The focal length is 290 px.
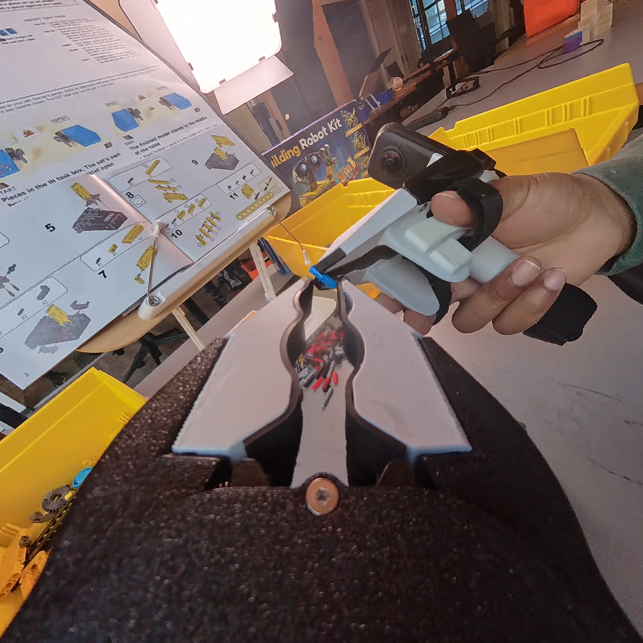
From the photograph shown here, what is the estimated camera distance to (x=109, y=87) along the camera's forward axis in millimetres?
350

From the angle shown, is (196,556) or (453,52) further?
(453,52)

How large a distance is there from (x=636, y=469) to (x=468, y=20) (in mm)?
3623

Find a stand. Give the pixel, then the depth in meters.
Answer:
(193, 278), 0.319 meters

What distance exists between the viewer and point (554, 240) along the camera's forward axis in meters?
0.175

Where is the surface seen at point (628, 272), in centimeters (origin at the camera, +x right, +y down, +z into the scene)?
(26.0, -4.2, 23.8)

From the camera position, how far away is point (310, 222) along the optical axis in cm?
61.1

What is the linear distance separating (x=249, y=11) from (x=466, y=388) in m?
0.783

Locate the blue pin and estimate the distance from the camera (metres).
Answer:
[322,279], 0.147 metres

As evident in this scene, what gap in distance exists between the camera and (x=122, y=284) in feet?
0.939

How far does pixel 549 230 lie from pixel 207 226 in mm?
334

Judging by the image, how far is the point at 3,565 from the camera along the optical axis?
338mm

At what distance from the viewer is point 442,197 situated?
5.96 inches

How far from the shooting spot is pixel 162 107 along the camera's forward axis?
14.64 inches

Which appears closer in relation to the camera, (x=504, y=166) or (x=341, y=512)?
(x=341, y=512)

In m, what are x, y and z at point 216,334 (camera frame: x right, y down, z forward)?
(-0.207, 0.024, 0.583)

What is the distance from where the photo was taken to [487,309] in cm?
17.9

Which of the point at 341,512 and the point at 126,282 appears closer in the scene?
the point at 341,512

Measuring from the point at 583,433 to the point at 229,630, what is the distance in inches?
9.34
